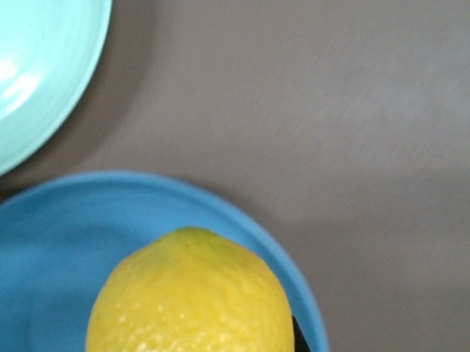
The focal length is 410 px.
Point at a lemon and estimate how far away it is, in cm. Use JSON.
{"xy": [190, 334], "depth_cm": 9.6}
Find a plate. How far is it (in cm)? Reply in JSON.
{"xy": [3, 12], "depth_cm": 19.3}
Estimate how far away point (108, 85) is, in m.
0.203
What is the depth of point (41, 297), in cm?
20.1
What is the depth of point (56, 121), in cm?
17.7
